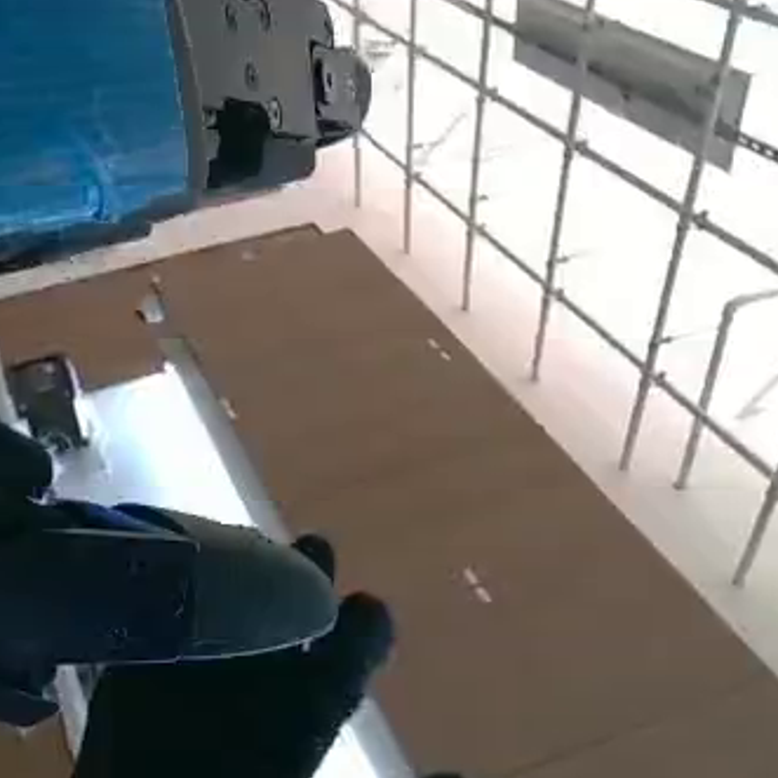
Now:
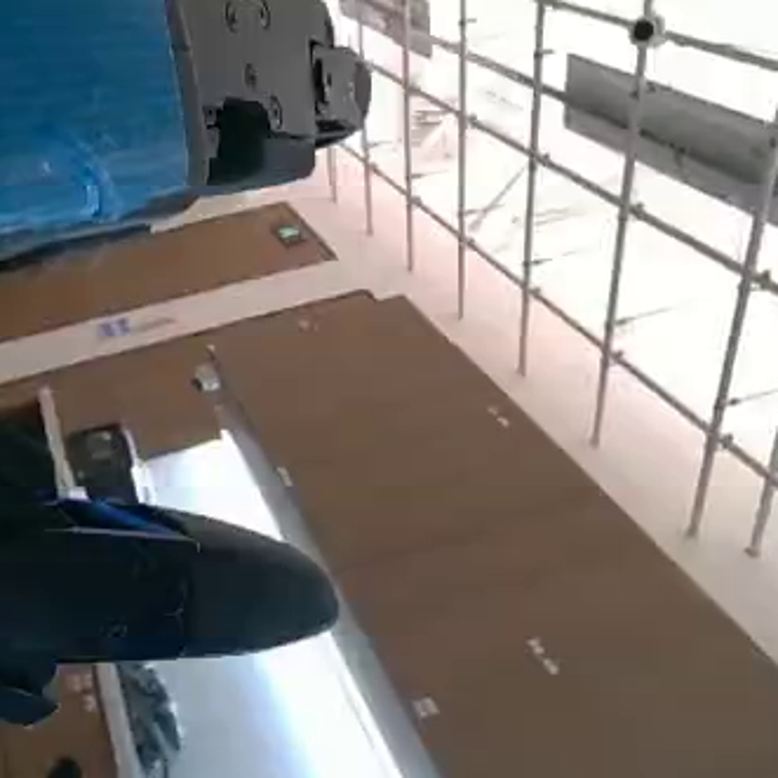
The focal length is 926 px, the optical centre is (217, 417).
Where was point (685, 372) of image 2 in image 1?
[621, 310]
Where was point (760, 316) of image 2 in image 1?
[696, 255]
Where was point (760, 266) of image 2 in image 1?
[698, 206]
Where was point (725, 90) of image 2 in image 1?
[672, 26]
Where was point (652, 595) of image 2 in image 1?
[583, 527]
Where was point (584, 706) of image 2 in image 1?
[515, 633]
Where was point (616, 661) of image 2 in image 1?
[547, 590]
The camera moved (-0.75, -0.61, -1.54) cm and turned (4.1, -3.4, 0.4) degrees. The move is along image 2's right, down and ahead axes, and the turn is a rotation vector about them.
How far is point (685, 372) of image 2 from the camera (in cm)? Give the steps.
In image 1: (621, 310)
Lens distortion: small
Corrected for the turn = (621, 310) rotated by (-4.1, 3.4, -0.4) degrees = (685, 372)
Shift in x = 685 − 685 = 0 px, too small to triangulate
Depth ≈ 357.7 cm
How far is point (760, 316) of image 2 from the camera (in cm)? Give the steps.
In image 1: (696, 255)
Lens distortion: small
Corrected for the turn = (696, 255) rotated by (-4.1, 3.4, -0.4) degrees = (762, 315)
Shift in x = 762 − 760 = 2 px, too small to triangulate
Depth ≈ 325.7 cm
